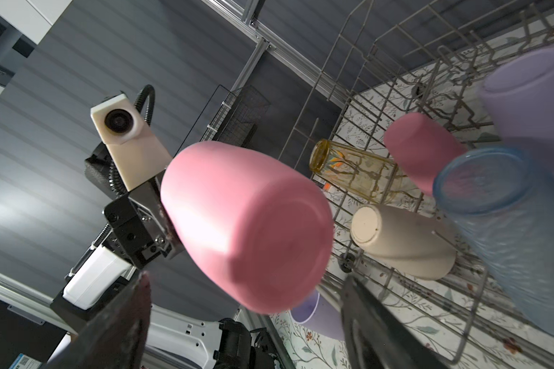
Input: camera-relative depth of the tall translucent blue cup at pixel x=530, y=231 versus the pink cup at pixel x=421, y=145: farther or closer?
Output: closer
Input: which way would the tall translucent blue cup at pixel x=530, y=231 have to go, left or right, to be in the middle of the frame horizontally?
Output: left
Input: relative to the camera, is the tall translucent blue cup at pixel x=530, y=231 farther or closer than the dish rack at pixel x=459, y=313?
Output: closer
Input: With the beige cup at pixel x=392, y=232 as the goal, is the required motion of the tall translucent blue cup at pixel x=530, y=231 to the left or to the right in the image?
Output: left
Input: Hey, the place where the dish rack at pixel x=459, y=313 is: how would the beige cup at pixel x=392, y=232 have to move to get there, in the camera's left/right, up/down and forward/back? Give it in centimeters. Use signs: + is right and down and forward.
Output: (9, 10, 1)
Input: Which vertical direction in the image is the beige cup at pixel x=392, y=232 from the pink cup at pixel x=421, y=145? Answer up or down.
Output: down
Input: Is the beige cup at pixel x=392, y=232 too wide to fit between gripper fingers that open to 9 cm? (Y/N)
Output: N
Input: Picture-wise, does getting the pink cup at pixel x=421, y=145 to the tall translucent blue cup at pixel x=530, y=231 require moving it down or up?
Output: down
